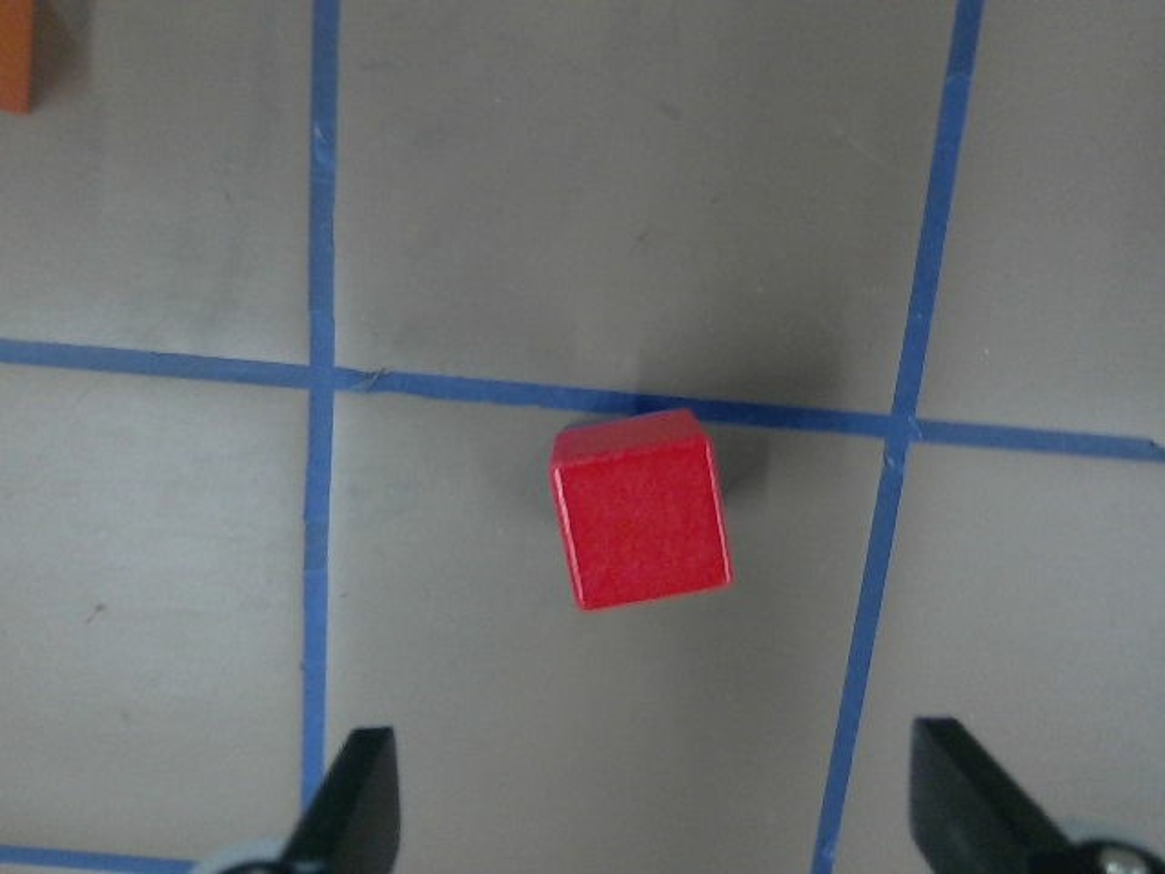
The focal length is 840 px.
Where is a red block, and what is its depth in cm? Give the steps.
Pixel: (632, 481)
Edge pixels: (559, 522), (719, 494)
Size in pixels = √((719 - 559)² + (522 - 494)²) = 162 px
True size ≈ 5.1 cm
Depth = focal length × true size / size in pixels = 840 × 5.1 / 162 = 26.4 cm
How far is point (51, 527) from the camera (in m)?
0.356
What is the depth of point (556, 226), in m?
0.331
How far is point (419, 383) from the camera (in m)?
0.344
